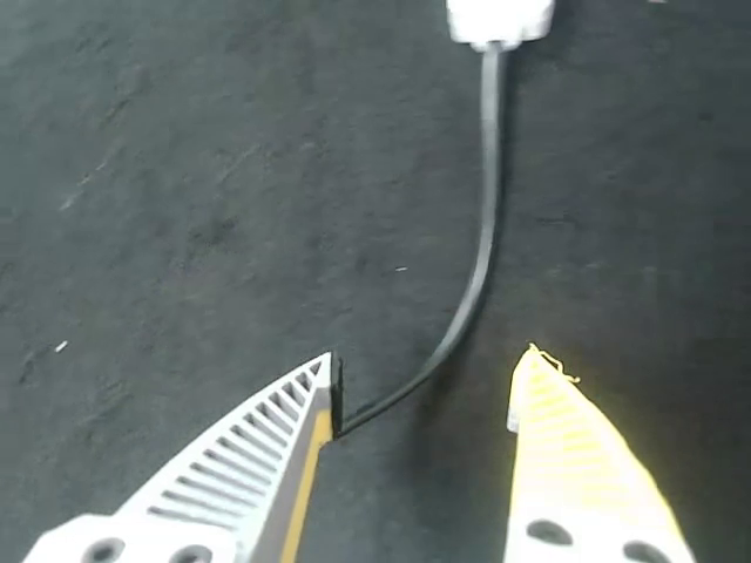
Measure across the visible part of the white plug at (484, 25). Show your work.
Actual size ≈ 3.0 cm
Edges: (450, 25), (549, 25)
Apparent size = 549 - 450 = 99 px
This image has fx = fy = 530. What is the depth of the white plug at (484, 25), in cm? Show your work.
Distance from the camera = focal length · actual size / apparent size = 530 · 3.0 / 99 = 16.1 cm
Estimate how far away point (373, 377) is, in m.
0.152
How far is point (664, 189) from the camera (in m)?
0.146
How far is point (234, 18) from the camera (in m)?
0.189
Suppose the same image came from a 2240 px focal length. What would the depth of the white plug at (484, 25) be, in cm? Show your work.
Distance from the camera = focal length · actual size / apparent size = 2240 · 3.0 / 99 = 67.9 cm
